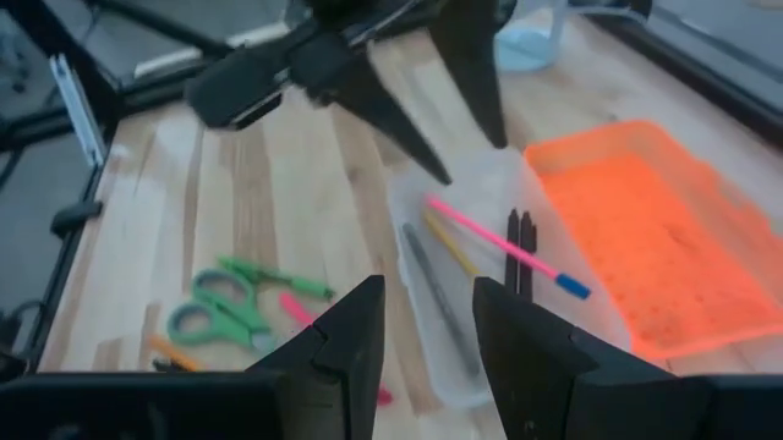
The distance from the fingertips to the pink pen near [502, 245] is 0.24 metres.
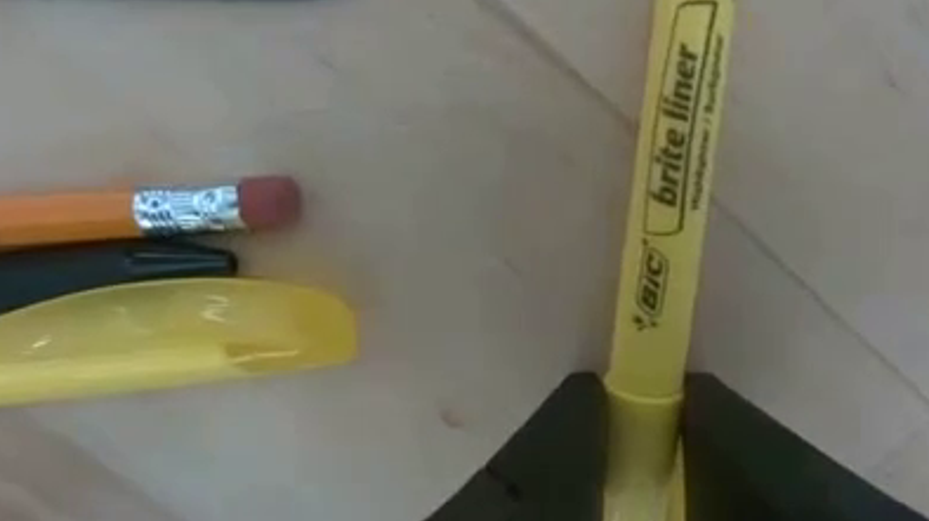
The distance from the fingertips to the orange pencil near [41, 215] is 0.08 metres.
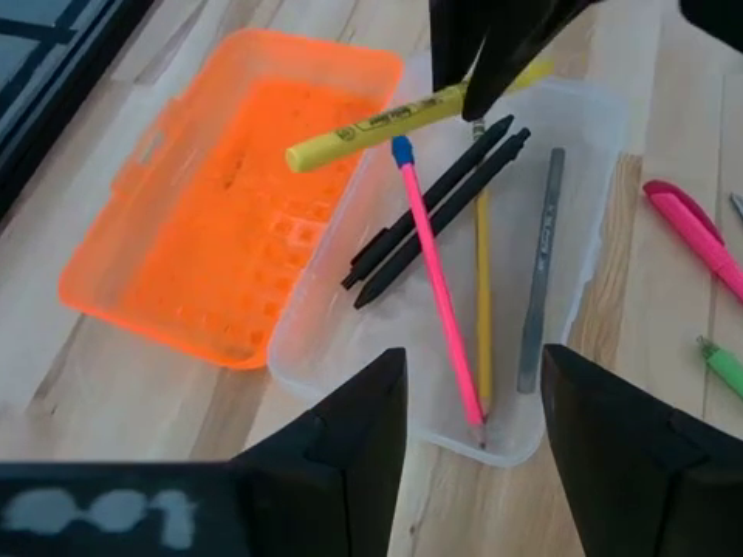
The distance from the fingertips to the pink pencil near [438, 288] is 0.15 metres.
